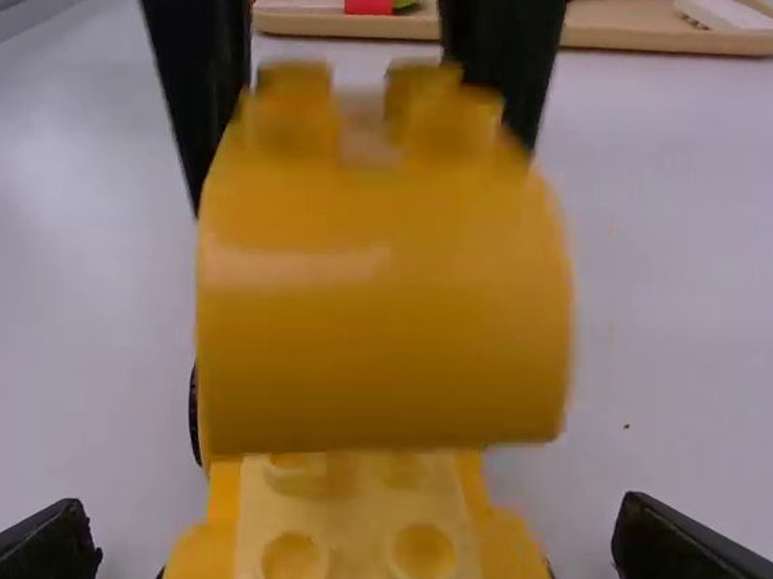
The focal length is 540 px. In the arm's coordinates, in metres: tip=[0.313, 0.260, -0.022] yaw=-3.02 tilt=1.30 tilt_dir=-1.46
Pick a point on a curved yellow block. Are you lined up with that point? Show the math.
Curved yellow block: at (376, 310)
Where the gripper would land if lowered vertically: (353, 526)
Gap right in the image ≈ 0.001 m
Gap up in the image ≈ -0.012 m (measured in the arm's xy plane; from this camera angle, the point appears above the landing spot)
Image right, in the arm's axes = (cos(yaw), sin(yaw)) = (cos(-3.02), sin(-3.02)) = (-0.993, -0.121)
Image up, in the arm's axes = (-sin(yaw), cos(yaw)) = (0.121, -0.993)
Move = gap right * image right + gap up * image up = 0.001 * (-0.993, -0.121) + (-0.012) * (0.121, -0.993) = (-0.002, 0.012) m
Goal = tip + move = (0.313, 0.260) + (-0.002, 0.012) = (0.311, 0.272) m
Length of the move = sqrt((-0.002)^2 + 0.012^2) = 0.012 m
Lined up (within 0.02 m)? 0.012 < 0.02, so yes
